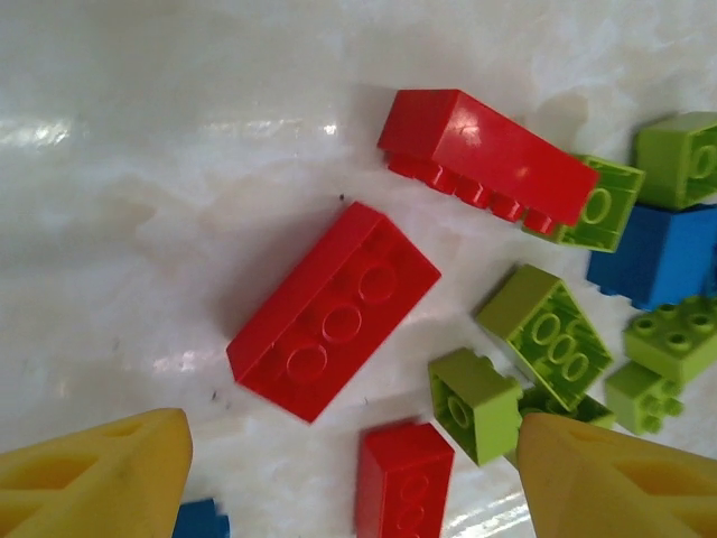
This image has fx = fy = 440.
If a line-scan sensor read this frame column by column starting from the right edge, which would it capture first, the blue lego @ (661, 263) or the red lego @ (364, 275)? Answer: The blue lego
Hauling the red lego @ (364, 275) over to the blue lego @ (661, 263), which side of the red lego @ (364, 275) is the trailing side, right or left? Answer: Left
